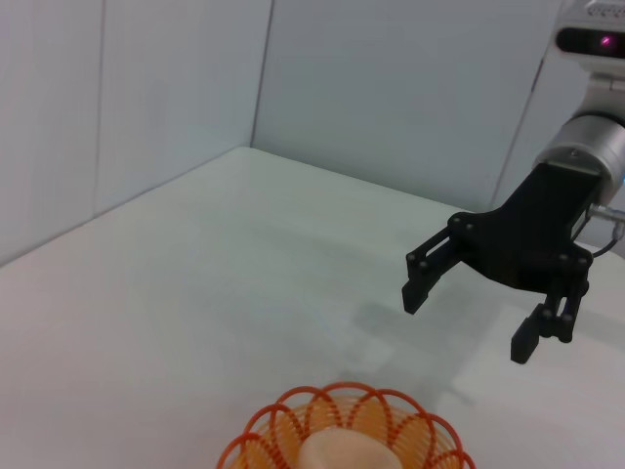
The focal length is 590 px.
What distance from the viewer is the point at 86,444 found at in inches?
14.55

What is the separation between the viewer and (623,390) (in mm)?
541

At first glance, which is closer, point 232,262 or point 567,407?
point 567,407

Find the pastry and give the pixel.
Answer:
[347,455]

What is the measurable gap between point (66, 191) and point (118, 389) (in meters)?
0.230

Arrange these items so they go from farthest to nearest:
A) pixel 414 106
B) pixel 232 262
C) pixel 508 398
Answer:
pixel 414 106
pixel 232 262
pixel 508 398

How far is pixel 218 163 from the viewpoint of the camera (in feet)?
2.768

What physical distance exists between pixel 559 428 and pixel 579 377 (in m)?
0.089

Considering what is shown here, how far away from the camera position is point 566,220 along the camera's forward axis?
0.401 metres

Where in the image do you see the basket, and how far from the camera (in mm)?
(294,415), 375 mm

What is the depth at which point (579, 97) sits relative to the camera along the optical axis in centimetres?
77.3

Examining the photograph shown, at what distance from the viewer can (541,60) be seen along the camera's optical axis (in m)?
0.771

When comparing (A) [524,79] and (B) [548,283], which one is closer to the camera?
(B) [548,283]

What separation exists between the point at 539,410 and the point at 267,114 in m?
0.596

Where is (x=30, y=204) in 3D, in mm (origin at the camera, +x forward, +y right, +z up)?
(524, -240, 28)

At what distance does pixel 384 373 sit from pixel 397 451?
0.327 feet

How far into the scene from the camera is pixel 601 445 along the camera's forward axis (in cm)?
46.6

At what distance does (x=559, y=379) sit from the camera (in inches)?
21.10

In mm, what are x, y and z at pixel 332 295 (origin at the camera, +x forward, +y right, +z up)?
(586, 26, -58)
